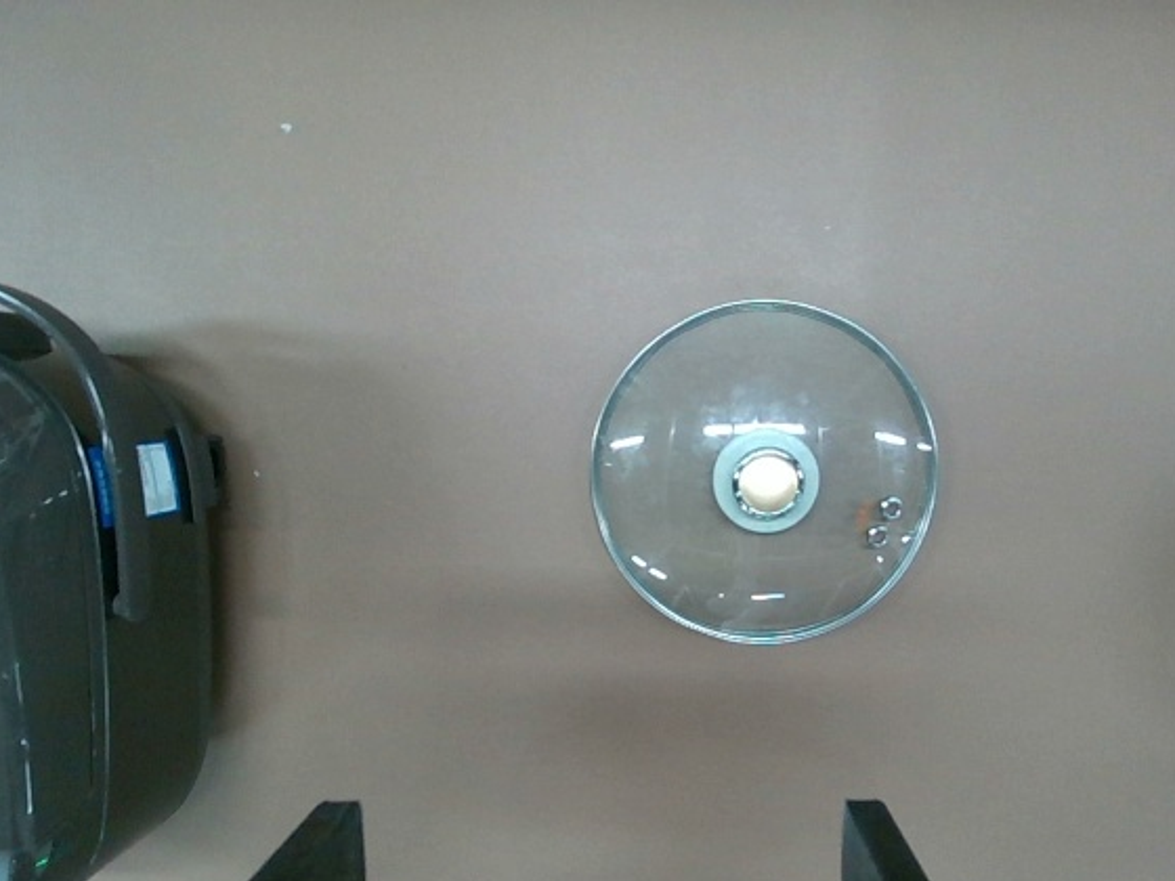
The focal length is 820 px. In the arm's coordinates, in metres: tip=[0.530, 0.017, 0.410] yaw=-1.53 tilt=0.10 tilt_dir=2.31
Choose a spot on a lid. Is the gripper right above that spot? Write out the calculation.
Lid: pixel (764, 470)
Where the gripper would land: (690, 508)
Gap right in the picture ≈ 0.049 m
Gap up in the picture ≈ 0.031 m
Picture right, in the arm's axes = (cos(yaw), sin(yaw)) = (cos(-1.53), sin(-1.53)) = (0.041, -0.999)
Picture up, in the arm's axes = (-sin(yaw), cos(yaw)) = (0.999, 0.041)
Move = gap right × picture right + gap up × picture up = 0.049 × (0.041, -0.999) + 0.031 × (0.999, 0.041) = (0.033, -0.048) m
New position = tip + move = (0.530, 0.017) + (0.033, -0.048) = (0.563, -0.031) m
Length of the move = √(0.033² + (-0.048)²) = 0.058 m
Lined up (within 0.02 m)? 0.058 ≥ 0.02, so no
